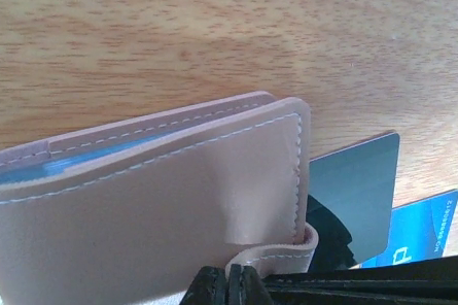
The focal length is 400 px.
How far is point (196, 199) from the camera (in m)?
0.09
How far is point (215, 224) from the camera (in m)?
0.10
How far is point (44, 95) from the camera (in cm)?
8.5
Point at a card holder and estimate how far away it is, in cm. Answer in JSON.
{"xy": [98, 223], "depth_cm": 8.2}
